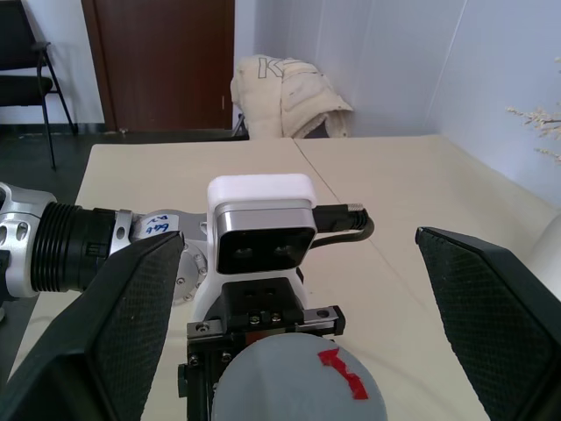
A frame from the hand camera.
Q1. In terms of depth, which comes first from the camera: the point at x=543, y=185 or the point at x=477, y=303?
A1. the point at x=477, y=303

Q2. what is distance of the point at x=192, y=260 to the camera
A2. about 21.6 centimeters

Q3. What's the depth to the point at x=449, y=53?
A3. about 79.9 centimeters

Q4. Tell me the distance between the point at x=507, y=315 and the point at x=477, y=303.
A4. about 0.9 centimeters

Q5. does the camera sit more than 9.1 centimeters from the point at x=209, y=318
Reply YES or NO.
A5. YES

